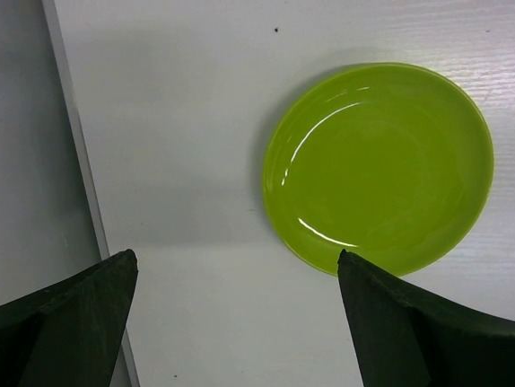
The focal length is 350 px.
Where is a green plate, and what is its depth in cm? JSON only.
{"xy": [379, 165], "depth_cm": 24.3}
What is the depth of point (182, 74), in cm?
24.1
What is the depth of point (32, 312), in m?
0.083
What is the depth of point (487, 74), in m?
0.219
